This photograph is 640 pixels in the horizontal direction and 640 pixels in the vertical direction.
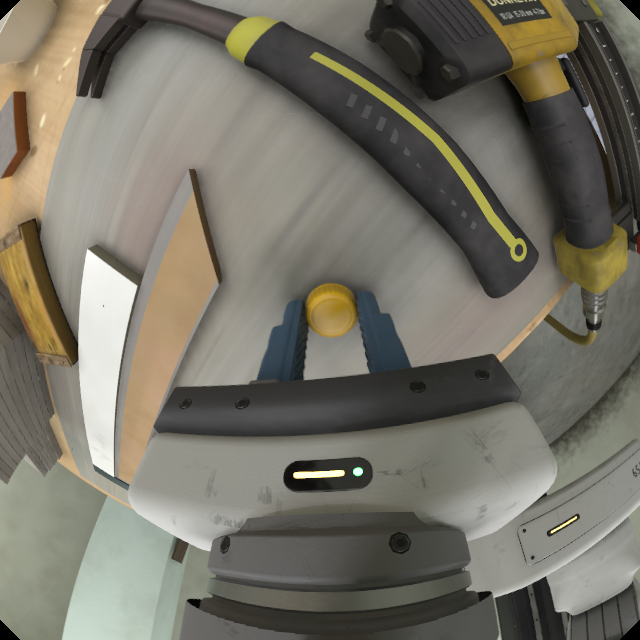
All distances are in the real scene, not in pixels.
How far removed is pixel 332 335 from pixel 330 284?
3.1 cm

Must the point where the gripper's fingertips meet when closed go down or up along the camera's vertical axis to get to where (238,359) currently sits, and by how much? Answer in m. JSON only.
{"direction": "down", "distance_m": 0.036}

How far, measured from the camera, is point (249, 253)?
0.152 m

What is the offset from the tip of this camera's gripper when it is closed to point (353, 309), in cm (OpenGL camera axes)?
(1.2, 0.0, 1.3)

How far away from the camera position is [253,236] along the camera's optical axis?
0.480 feet

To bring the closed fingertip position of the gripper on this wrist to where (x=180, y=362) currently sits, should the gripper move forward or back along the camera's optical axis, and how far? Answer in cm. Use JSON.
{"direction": "forward", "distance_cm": 2.2}

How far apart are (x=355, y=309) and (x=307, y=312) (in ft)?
0.091

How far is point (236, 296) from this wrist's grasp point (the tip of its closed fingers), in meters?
0.062

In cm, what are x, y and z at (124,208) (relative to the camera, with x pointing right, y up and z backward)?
(-13.2, 7.5, -13.3)

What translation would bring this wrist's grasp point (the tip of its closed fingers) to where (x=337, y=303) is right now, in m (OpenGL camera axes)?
(0.003, 0.003, 0.015)

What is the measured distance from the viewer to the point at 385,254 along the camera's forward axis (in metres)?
0.151

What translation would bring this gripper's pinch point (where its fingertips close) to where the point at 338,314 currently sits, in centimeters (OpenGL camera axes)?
(0.3, -0.3, 1.1)

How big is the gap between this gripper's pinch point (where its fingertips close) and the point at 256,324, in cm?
5.3

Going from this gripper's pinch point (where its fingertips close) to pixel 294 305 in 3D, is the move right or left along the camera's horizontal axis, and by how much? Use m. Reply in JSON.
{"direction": "left", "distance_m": 0.022}

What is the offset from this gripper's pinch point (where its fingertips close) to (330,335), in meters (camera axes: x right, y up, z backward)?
(-0.001, -0.016, 0.004)

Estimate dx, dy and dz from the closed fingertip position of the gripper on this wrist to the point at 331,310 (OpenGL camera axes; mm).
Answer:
(-1, -1, 12)

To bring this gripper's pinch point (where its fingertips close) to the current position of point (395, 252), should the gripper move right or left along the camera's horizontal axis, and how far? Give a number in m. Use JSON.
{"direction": "right", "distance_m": 0.038}

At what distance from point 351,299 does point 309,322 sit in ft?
0.092

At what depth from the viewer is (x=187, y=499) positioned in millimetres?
45

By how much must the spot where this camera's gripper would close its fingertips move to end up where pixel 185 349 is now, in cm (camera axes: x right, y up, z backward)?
(-10.7, -2.8, -1.5)
